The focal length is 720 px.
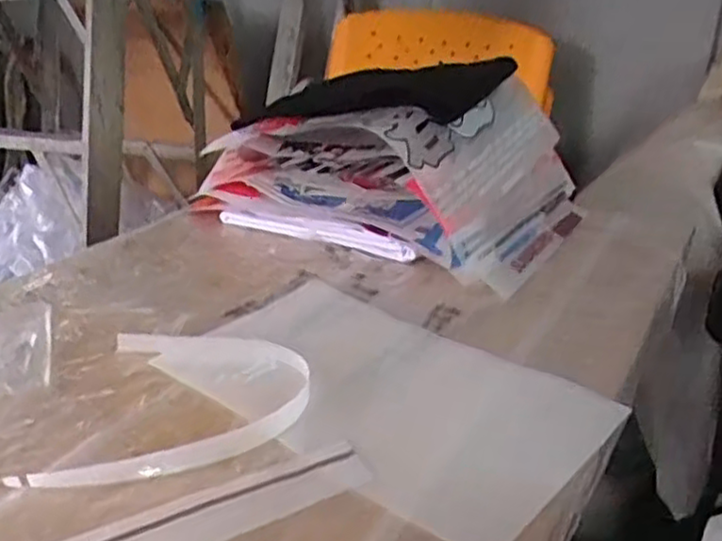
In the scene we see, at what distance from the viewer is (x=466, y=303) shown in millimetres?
659

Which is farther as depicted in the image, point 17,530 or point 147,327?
point 147,327

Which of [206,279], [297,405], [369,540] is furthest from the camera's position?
[206,279]

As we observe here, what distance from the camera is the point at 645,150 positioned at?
1.086 meters

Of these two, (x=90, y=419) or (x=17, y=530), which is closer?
(x=17, y=530)

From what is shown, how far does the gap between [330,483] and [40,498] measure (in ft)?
0.564

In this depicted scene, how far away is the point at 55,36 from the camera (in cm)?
194.2

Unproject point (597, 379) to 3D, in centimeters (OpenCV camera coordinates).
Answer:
(20.8, 9.6, 63.1)

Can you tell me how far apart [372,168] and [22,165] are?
1.094 meters

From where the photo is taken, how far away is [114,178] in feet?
4.578

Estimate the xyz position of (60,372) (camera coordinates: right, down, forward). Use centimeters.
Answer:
(-23.3, 7.9, 55.7)

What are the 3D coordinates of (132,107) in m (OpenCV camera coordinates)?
(-0.518, -0.369, 1.628)

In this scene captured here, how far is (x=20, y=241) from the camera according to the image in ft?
4.687

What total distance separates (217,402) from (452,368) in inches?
7.14

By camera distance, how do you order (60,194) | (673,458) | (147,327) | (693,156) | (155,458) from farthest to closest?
1. (60,194)
2. (693,156)
3. (673,458)
4. (147,327)
5. (155,458)

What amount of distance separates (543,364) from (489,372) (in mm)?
103

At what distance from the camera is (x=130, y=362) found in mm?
569

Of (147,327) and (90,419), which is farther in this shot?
(147,327)

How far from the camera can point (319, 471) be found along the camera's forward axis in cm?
45.3

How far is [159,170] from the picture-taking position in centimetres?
163.6

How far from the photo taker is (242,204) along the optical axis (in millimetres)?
828

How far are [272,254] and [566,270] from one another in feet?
0.989

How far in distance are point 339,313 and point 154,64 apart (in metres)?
1.053
